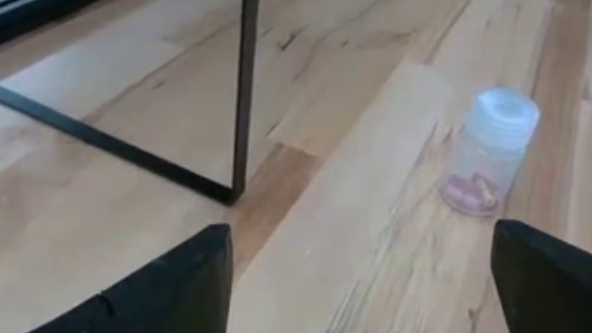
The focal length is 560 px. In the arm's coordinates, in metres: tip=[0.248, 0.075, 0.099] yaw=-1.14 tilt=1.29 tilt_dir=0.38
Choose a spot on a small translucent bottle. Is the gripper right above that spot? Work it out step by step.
Small translucent bottle: at (503, 119)
Spot straight below the gripper: below the picture
Error right in the picture ≈ 0.090 m
Error up in the picture ≈ 0.147 m
Picture right, in the arm's axes = (cos(yaw), sin(yaw)) = (cos(-1.14), sin(-1.14)) = (0.418, -0.909)
Picture up, in the arm's axes = (-sin(yaw), cos(yaw)) = (0.909, 0.418)
Move = error right · picture right + error up · picture up = 0.090 · (0.418, -0.909) + 0.147 · (0.909, 0.418) = (0.171, -0.020) m
New position = tip + move = (0.248, 0.075) + (0.171, -0.020) = (0.419, 0.055) m
Length of the move = √(0.171² + (-0.020)²) = 0.172 m
Lined up (within 0.02 m)? 0.172 ≥ 0.02, so no
